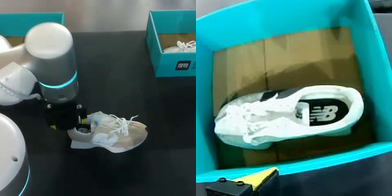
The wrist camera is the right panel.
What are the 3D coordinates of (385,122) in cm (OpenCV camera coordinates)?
(15.6, 4.3, 28.8)

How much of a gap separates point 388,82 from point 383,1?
94.4cm

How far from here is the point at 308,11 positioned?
364 millimetres

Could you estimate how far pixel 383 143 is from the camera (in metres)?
0.270

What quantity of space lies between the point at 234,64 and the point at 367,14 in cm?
31.8

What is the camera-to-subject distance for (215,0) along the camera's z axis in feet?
2.557

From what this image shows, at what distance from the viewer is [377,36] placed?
0.870 feet

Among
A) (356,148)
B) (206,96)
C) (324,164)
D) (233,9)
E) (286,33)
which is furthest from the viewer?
(286,33)

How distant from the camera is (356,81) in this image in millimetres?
389

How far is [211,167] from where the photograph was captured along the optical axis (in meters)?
0.352

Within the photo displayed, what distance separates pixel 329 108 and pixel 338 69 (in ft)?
0.361

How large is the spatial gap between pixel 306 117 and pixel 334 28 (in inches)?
9.94

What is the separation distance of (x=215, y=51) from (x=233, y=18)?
0.136 meters

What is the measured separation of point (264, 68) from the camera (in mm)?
423

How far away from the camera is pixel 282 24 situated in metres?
0.400

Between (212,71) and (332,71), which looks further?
(212,71)

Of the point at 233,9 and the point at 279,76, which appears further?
the point at 279,76

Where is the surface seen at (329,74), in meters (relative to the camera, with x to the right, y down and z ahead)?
(0.076, -0.053, 0.401)

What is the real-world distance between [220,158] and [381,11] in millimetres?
1145

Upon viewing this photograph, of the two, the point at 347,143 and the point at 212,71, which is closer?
the point at 347,143

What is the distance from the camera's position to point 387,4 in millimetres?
926

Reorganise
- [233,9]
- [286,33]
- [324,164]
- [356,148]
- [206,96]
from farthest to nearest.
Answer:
[286,33]
[206,96]
[356,148]
[233,9]
[324,164]

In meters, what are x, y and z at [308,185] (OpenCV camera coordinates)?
(0.021, 0.180, 0.356)
